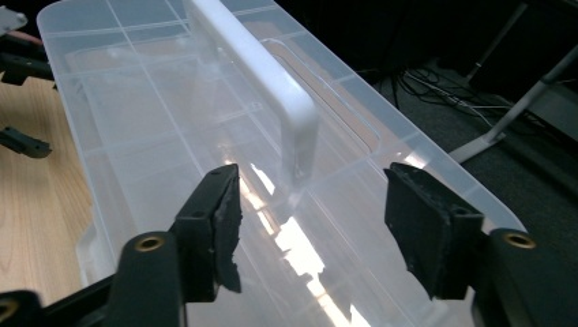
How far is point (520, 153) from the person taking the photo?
4.951 ft

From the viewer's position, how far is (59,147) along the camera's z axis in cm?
34.3

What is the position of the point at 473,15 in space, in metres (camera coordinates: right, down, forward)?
(1.064, -0.850, 1.688)

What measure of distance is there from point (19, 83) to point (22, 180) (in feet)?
0.336

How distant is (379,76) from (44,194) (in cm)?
165.4

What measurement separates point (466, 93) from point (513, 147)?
17.17 inches

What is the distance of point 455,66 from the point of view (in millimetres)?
1913

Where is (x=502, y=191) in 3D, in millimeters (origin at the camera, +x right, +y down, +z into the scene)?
(969, 127, 1332)

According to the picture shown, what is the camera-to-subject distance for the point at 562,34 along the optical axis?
4.725ft

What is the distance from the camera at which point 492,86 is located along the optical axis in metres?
1.773

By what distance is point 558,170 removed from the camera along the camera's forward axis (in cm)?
146.6

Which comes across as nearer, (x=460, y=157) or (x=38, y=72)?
(x=38, y=72)

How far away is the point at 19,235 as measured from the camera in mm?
277

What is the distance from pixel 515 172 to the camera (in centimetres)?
142.2

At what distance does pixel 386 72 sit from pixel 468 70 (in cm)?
62.0

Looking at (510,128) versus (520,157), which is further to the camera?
(510,128)

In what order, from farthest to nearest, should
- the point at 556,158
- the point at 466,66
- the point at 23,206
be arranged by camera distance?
the point at 466,66 > the point at 556,158 > the point at 23,206
